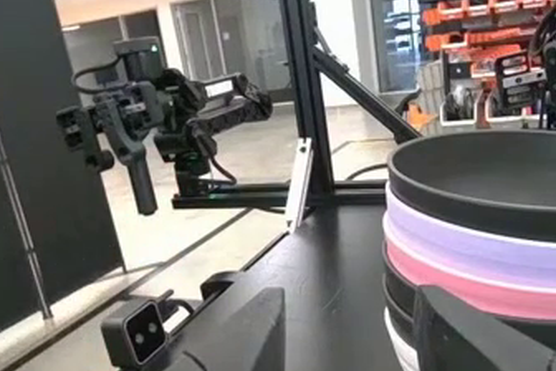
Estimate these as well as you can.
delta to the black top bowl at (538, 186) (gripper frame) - Right by 14 centimetres, then down by 4 centimetres, then forward by 23 centimetres
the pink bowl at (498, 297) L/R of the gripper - Right
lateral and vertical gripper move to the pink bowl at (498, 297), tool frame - Right by 8 centimetres, then down by 6 centimetres
